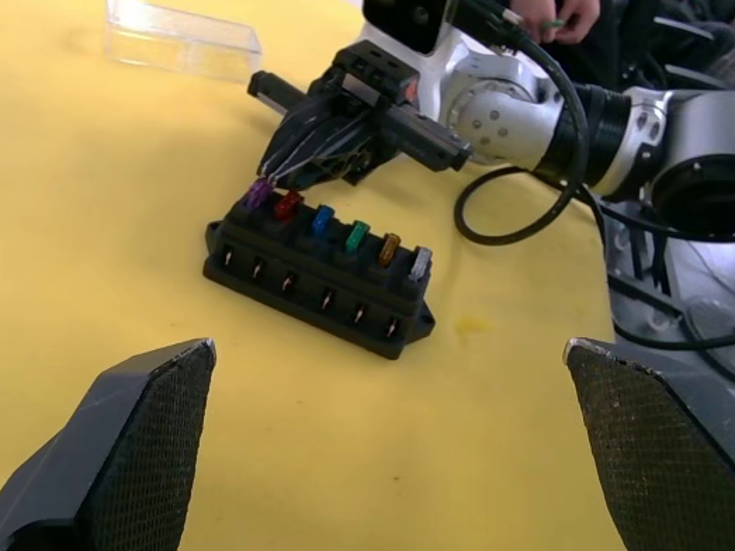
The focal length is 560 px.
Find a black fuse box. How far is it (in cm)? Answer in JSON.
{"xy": [297, 269], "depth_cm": 23.6}
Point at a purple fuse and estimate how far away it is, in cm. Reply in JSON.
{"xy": [262, 187], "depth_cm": 24.4}
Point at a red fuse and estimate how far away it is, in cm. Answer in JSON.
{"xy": [284, 208], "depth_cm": 24.1}
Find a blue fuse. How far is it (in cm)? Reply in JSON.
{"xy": [325, 212], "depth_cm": 24.4}
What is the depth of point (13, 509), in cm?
5.9
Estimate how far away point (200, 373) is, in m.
0.10
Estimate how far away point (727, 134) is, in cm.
31.1
